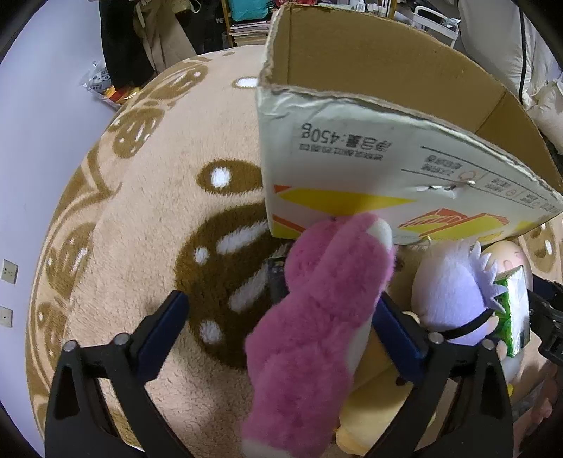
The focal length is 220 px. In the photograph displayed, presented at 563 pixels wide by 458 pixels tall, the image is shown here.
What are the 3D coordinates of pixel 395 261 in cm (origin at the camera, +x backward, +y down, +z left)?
(-14.4, 2.3, -8.7)

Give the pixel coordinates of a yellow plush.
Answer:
(373, 398)

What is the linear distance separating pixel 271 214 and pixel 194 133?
150mm

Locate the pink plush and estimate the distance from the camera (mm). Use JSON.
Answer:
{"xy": [317, 338], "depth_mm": 69}

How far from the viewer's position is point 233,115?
200mm

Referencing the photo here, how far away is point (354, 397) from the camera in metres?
0.083

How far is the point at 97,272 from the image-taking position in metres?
0.144

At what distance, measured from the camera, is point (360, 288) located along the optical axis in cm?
7.2

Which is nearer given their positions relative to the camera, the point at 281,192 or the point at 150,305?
the point at 281,192

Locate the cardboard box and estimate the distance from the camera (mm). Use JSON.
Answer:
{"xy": [369, 169], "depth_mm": 65}

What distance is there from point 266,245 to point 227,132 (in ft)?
0.386

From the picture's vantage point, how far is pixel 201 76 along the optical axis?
0.254m

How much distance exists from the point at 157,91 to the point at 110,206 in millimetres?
213

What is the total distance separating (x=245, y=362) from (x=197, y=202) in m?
0.122

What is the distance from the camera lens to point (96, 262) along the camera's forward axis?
148 millimetres

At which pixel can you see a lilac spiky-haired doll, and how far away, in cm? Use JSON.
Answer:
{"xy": [454, 299], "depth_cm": 8.0}

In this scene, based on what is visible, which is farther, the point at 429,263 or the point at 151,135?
the point at 151,135

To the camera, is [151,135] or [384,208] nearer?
[384,208]

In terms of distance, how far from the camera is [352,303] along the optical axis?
0.236 feet

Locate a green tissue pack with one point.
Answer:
(514, 314)

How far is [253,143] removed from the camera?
179mm

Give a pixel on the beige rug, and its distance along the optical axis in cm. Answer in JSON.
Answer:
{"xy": [151, 218], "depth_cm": 15.9}

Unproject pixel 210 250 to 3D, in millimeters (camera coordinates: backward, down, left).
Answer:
(-146, 15, 47)
